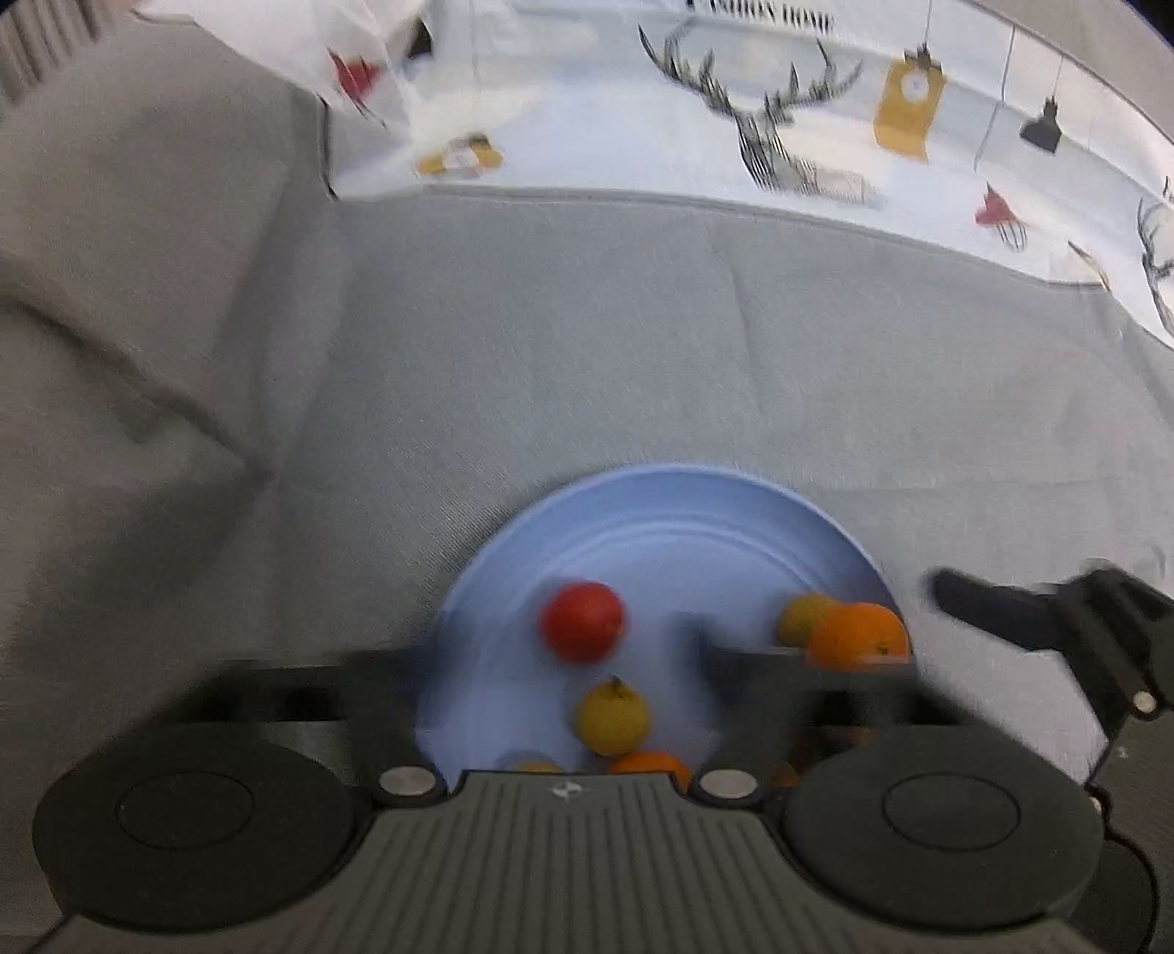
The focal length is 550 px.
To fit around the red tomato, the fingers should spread 3.0 cm.
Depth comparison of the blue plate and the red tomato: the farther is the blue plate.
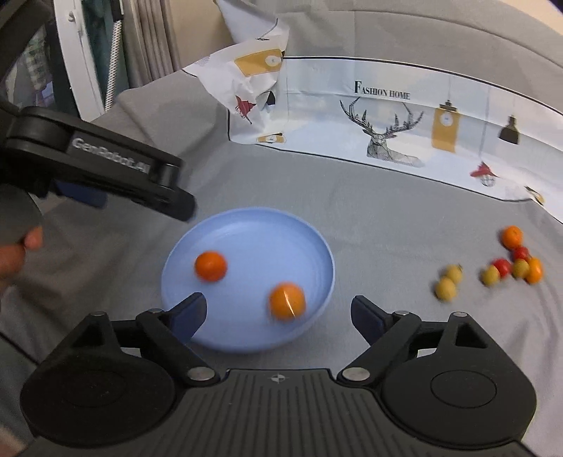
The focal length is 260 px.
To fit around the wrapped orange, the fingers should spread 3.6 cm.
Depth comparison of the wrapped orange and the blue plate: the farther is the blue plate.
